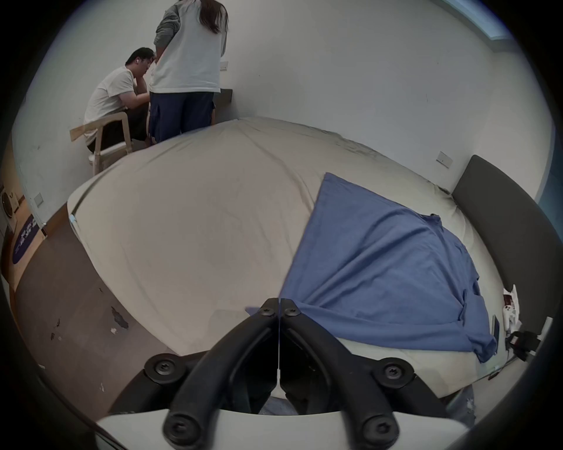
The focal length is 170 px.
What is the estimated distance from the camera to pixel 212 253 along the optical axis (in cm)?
24.4

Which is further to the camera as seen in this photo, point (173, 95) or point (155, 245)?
point (173, 95)

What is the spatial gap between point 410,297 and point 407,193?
589mm

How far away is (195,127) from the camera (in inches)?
29.00

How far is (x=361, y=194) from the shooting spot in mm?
476

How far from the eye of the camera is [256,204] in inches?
13.69

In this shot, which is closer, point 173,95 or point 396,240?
point 396,240

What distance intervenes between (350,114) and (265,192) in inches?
46.48

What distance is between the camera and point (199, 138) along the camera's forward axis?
62.3 centimetres

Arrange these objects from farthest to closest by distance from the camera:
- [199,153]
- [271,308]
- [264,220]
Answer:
[199,153]
[264,220]
[271,308]

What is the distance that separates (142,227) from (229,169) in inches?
10.91

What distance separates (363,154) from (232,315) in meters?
1.091

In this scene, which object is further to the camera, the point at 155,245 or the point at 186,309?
the point at 155,245

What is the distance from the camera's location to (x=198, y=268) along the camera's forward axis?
221 millimetres

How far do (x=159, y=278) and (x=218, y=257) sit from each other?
0.318 ft

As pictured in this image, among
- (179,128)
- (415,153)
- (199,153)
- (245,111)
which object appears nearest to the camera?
(199,153)

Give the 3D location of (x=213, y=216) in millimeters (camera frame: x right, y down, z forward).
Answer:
(-129, -17, 299)

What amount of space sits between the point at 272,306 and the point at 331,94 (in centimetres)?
144.4

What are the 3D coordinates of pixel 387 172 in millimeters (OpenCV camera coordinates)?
(592, -301, 786)

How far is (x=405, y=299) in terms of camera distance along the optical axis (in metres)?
0.230

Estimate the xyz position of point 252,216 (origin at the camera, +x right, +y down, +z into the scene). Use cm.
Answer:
(-5.5, -1.8, 31.8)

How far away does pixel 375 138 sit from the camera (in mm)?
1089

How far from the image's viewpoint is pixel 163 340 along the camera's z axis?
137 millimetres
